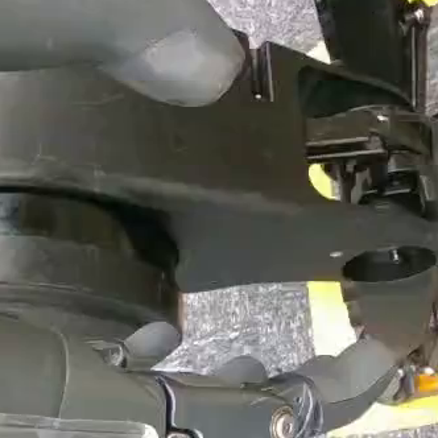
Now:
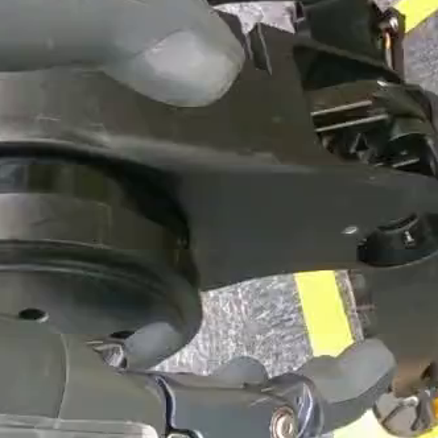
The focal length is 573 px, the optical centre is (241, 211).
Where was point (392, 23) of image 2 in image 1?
[417, 15]
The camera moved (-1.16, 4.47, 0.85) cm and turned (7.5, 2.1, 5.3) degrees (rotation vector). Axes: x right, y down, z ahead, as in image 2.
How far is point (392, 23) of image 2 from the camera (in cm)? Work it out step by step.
Match in image 1: (417, 15)
Lens distortion: small
With the camera's turn undone = (417, 15) rotated by (-7.5, -2.1, -5.3) degrees = (374, 83)
Shift in y = 83 − 23 = 60 px
Pixels from centre = 83 − 211 = -128 px
Depth = (focal length × move down − pixels from centre × move ahead) ÷ shift = (573 × 4.47 − (-128) × 0.85) ÷ 60 = (2561.31 − (-108.8)) ÷ 60 = 2670.11 ÷ 60 = 44.5 cm
